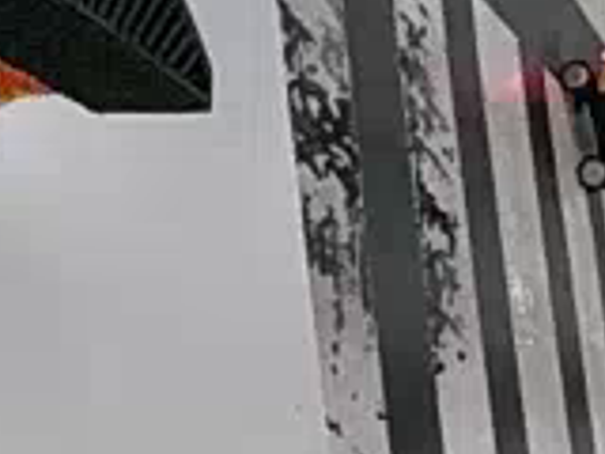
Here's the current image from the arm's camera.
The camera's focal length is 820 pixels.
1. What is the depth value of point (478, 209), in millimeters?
about 3063 mm
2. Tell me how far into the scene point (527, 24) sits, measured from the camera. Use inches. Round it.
about 163 in
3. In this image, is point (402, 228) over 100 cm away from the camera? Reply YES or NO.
YES
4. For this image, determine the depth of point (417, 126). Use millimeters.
about 2747 mm
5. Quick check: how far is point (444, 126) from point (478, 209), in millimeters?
about 351 mm
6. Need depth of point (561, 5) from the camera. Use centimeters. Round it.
about 482 cm
